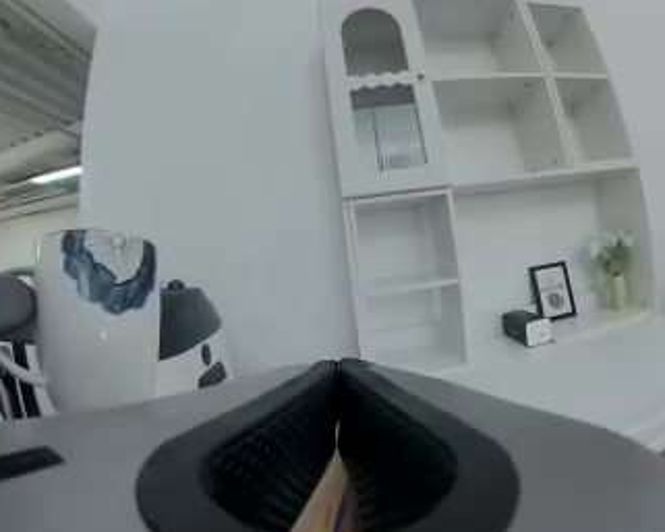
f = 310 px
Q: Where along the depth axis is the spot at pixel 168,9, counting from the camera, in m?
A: 1.04 metres
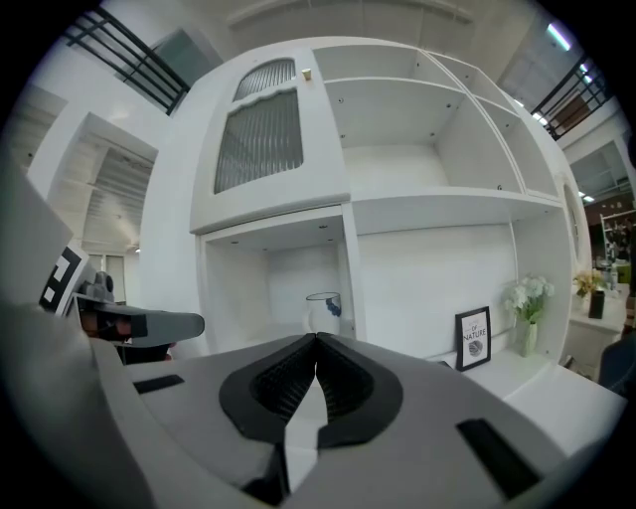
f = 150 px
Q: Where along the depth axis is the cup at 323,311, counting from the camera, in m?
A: 0.29 metres
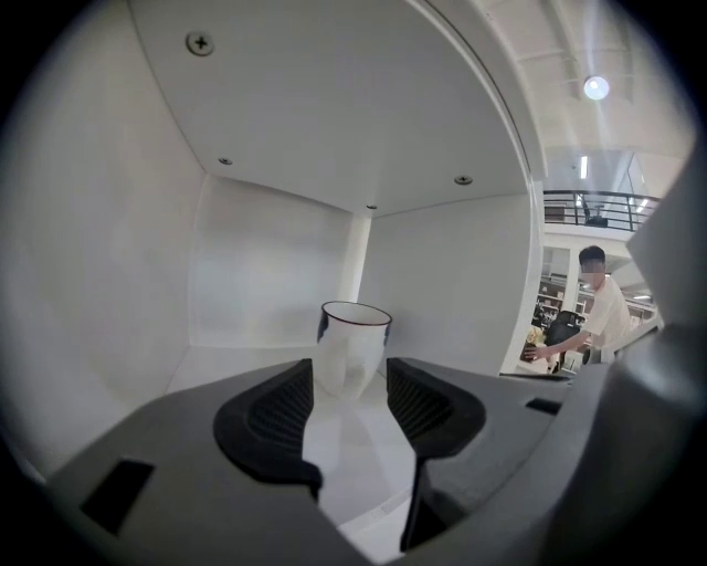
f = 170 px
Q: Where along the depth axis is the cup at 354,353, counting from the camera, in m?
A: 0.15 metres
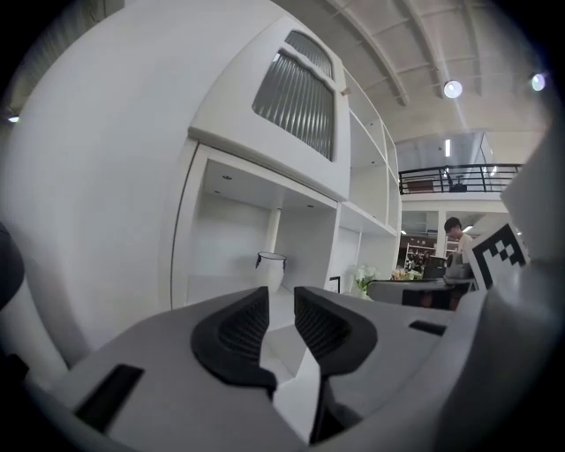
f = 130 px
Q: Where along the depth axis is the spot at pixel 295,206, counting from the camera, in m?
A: 0.33 metres
